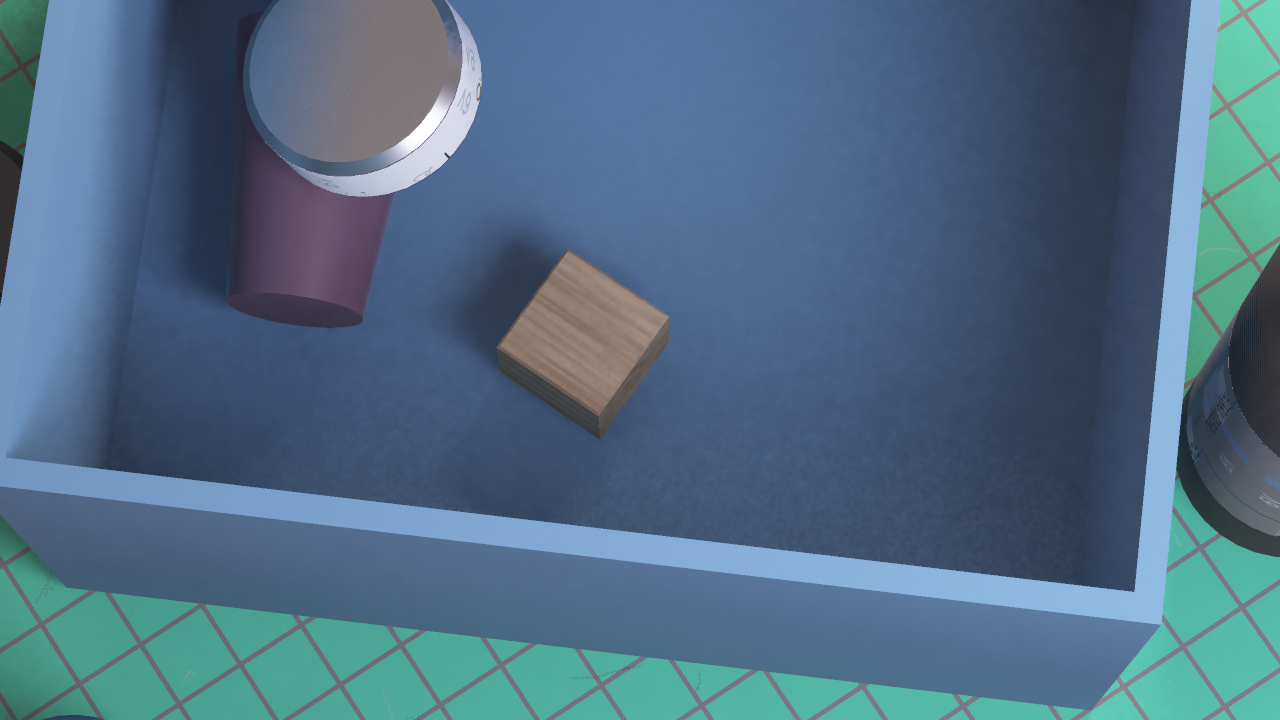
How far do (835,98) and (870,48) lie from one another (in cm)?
2.5

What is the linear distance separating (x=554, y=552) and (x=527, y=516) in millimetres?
223

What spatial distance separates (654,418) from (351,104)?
7.36 inches

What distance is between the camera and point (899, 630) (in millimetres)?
1416

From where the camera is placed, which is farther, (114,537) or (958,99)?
(958,99)

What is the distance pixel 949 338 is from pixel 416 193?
0.716 feet

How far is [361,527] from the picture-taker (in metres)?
1.345

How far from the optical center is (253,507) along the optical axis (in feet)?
4.416

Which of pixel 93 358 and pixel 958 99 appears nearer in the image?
pixel 93 358

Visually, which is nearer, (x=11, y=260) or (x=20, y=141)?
(x=11, y=260)

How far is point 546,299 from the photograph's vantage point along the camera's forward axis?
1.535m

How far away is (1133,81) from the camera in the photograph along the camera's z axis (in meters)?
1.579

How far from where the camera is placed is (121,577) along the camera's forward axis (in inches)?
59.80

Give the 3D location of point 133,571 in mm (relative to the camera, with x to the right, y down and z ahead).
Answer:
(-189, 79, 1500)

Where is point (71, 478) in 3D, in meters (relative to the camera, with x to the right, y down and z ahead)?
(-0.191, 0.040, 1.348)

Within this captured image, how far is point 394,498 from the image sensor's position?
5.142 ft

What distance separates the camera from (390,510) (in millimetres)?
1346
